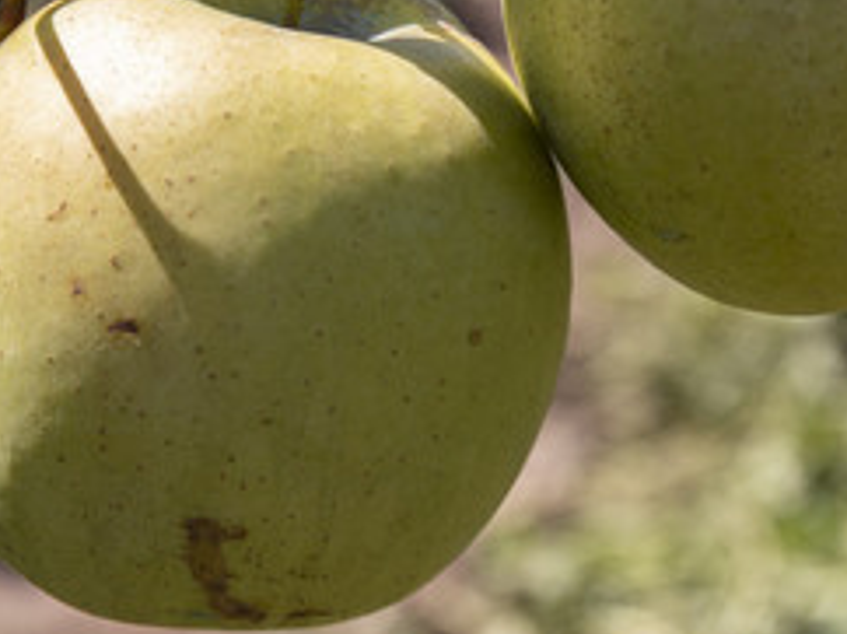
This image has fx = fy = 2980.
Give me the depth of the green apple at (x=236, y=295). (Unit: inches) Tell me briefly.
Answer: Approximately 14.1 inches.
